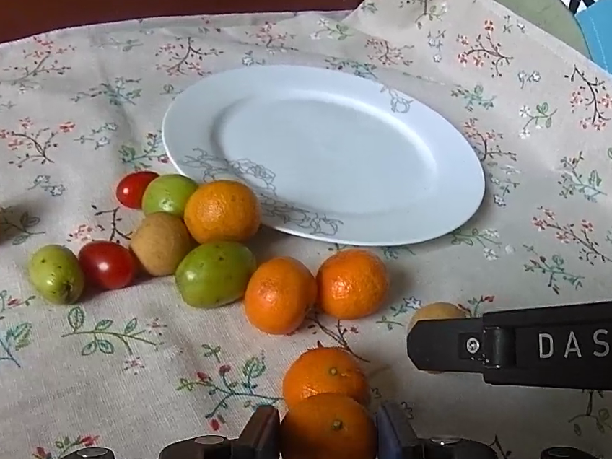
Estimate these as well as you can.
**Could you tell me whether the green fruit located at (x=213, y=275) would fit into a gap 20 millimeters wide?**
No.

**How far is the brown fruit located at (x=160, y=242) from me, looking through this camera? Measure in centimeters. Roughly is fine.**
23 centimeters.

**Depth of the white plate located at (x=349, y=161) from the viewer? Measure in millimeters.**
338 millimeters.

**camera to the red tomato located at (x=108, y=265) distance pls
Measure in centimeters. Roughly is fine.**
22 centimeters.

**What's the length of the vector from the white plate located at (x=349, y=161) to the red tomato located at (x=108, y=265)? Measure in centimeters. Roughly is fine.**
17 centimeters.

